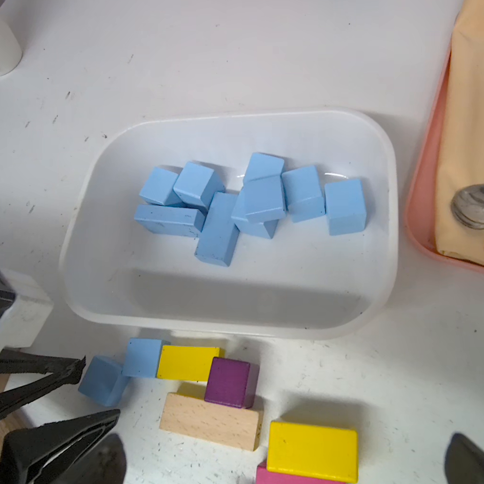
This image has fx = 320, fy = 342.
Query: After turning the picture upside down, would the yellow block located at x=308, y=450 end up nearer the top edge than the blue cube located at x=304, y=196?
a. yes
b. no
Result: a.
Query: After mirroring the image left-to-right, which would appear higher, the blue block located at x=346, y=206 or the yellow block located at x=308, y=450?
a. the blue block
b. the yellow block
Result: a.
